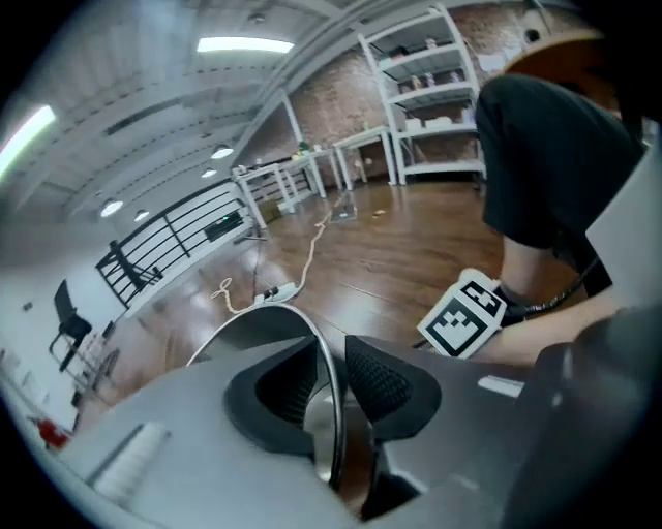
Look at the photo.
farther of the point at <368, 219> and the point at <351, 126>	the point at <351, 126>
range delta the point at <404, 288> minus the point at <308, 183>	-2.89 m
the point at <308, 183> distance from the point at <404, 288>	3.54 m
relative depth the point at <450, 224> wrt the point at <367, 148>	-1.58 m
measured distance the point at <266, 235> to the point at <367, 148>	2.23 m
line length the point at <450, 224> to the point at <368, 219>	0.55 m
